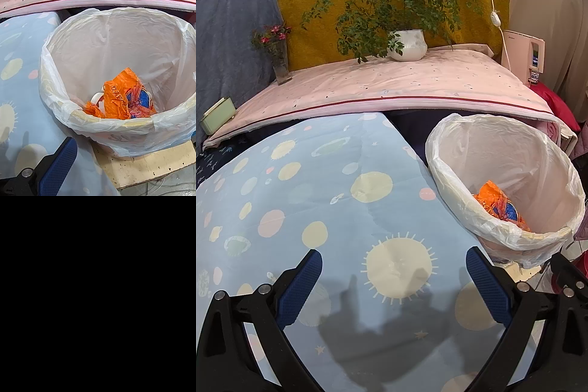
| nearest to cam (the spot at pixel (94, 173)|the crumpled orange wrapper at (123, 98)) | The spot at pixel (94, 173) |
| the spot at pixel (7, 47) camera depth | 313 mm |
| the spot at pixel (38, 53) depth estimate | 266 mm |
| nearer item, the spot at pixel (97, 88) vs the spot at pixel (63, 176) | The spot at pixel (63, 176) |
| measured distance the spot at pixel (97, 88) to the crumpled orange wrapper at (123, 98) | 104 mm |
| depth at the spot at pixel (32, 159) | 159 mm |
